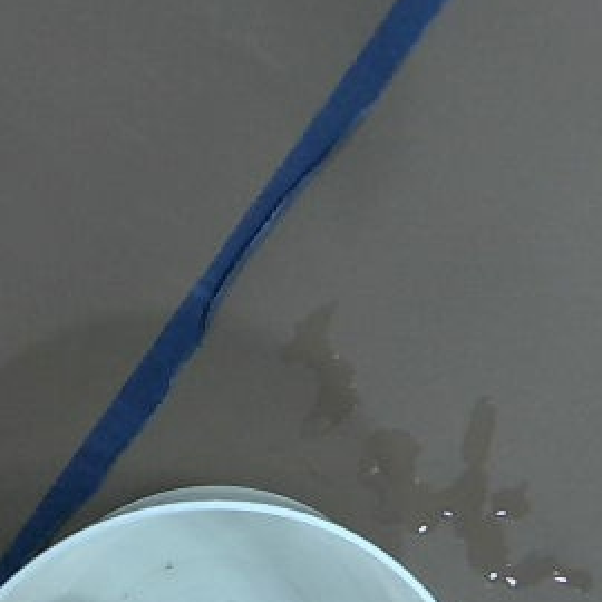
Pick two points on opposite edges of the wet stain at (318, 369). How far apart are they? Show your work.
Physical size ≈ 2.8 cm
Edges: (305, 319), (334, 424)
Size in pixels = √((334 − 305)² + (424 − 319)²) = 109 px
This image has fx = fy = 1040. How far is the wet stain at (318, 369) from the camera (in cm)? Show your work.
Depth = focal length × physical size ÷ size in pixels = 1040 × 2.8 ÷ 109 = 26.7 cm
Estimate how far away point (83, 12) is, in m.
0.24
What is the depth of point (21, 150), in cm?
24.7
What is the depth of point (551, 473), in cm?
27.1
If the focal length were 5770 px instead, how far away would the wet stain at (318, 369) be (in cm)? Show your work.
Depth = focal length × physical size ÷ size in pixels = 5770 × 2.8 ÷ 109 = 148.2 cm
